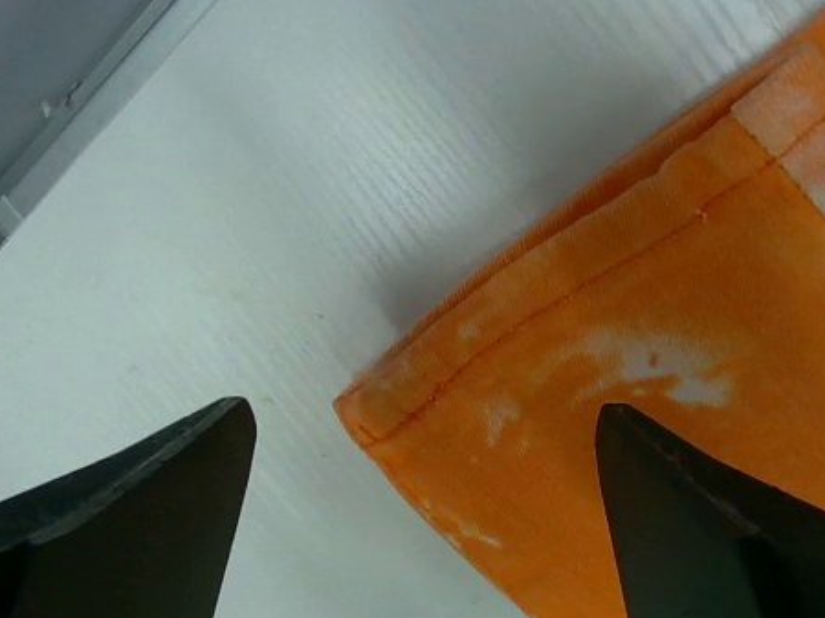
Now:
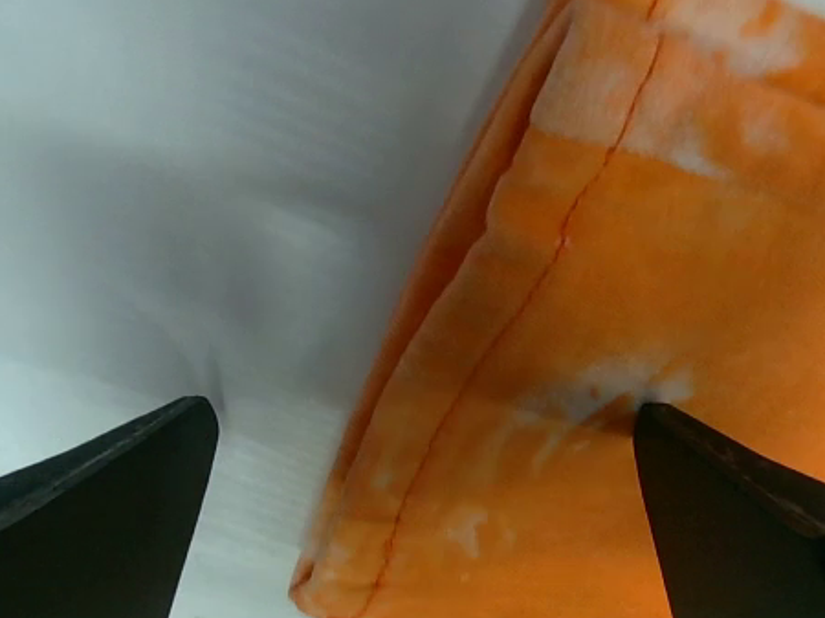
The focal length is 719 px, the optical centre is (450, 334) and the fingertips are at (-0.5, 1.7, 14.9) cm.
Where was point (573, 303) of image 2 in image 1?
[681, 270]
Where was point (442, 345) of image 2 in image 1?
[572, 250]
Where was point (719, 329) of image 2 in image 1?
[774, 349]
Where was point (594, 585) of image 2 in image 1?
[564, 531]
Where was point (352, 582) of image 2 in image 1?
[398, 401]
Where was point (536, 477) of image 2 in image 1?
[571, 408]
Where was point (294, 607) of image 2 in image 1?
[334, 402]
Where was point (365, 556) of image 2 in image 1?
[421, 384]
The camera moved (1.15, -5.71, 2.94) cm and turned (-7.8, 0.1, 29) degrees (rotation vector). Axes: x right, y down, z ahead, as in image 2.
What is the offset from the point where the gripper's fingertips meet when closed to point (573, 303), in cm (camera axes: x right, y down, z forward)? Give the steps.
In image 1: (681, 270)
Lens distortion: small
With the camera's turn undone = (681, 270) rotated by (7.8, -0.1, -29) degrees = (600, 65)
Disparity in y = 65 − 303 = -238 px
Pixels from centre = 65 − 334 = -269 px
Depth = (focal length × move down − pixels from centre × move ahead) / disparity = (719 × (-5.71) − (-269) × 2.94) / (-238) = (-4105.49 − (-790.86)) / (-238) = -3314.63 / (-238) = 13.9 cm
Right of the camera = (x − centre x) × depth / focal length = (573 − 450) × 13.9 / 719 = 2.4 cm
Down from the camera = (y − centre y) × depth / focal length = (303 − 334) × 13.9 / 719 = -0.6 cm
From the fingertips = (right, down, depth) − fingertips = (2.4, -0.6, 13.9) − (-0.5, 1.7, 14.9) = (2.9, -2.3, -1.0) cm
Is that point where the fingertips would close? no
